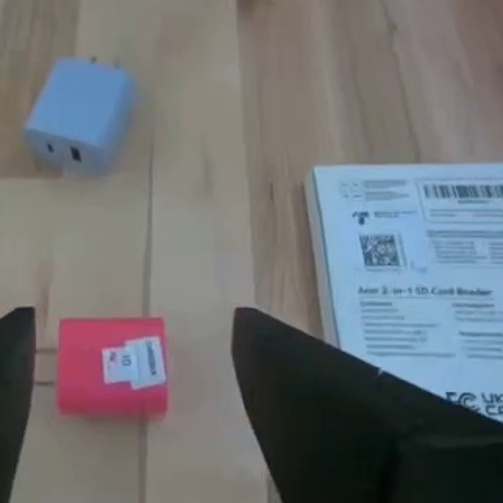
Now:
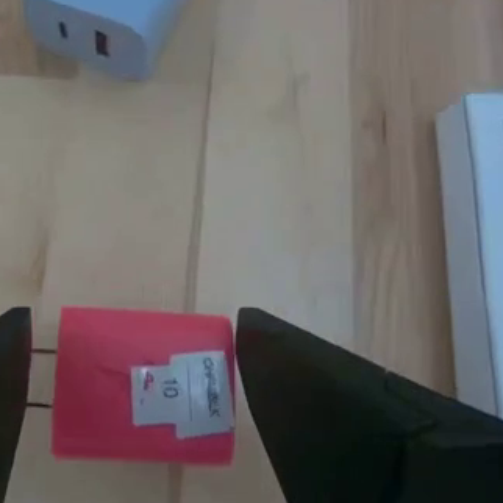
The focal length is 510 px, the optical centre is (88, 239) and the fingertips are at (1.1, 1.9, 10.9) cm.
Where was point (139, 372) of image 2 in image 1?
[107, 352]
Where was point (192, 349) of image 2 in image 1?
[139, 336]
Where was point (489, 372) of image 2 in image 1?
[337, 343]
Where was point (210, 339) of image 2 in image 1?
[150, 330]
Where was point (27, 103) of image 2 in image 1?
[30, 196]
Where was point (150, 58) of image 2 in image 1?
[108, 160]
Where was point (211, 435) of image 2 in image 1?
[152, 386]
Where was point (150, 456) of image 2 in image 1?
[118, 403]
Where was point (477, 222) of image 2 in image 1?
[325, 248]
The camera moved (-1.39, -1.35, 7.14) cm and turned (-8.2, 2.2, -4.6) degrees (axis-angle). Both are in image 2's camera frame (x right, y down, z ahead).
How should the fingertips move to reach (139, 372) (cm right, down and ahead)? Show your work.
Same point in image 1: (107, 352)
Lens distortion: small
Without the rotation = (107, 352) rotated by (8.2, -2.2, 4.6) degrees = (81, 278)
Shift in y = 278 - 372 = -94 px
Pixels from centre = 278 - 239 = 39 px
Depth = (focal length × move down - pixels from centre × move ahead) / shift = (510 × (-1.35) - 39 × 7.14) / (-94) = (-688.5 - 278.46) / (-94) = -966.96 / (-94) = 10.3 cm
Right of the camera = (x - centre x) × depth / focal length = (139 - 88) × 10.3 / 510 = 1.0 cm
Down from the camera = (y - centre y) × depth / focal length = (372 - 239) × 10.3 / 510 = 2.7 cm
Offset = (right, down, depth) - fingertips = (1.0, 2.7, 10.3) - (1.1, 1.9, 10.9) = (-0.1, 0.8, -0.6) cm
Between the fingers? yes
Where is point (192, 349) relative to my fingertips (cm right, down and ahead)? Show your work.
Same point in image 1: (139, 336)
Lens distortion: small
Without the rotation = (139, 336) rotated by (8.2, -2.2, 4.6) degrees = (114, 265)
Shift in y = 265 - 349 = -84 px
Pixels from centre = 265 - 239 = 26 px
Depth = (focal length × move down - pixels from centre × move ahead) / shift = (510 × (-1.35) - 26 × 7.14) / (-84) = (-688.5 - 185.64) / (-84) = -874.14 / (-84) = 10.4 cm
Right of the camera = (x - centre x) × depth / focal length = (192 - 88) × 10.4 / 510 = 2.1 cm
Down from the camera = (y - centre y) × depth / focal length = (349 - 239) × 10.4 / 510 = 2.2 cm
Offset = (right, down, depth) - fingertips = (2.1, 2.2, 10.4) - (1.1, 1.9, 10.9) = (1.0, 0.3, -0.5) cm
Between the fingers? yes
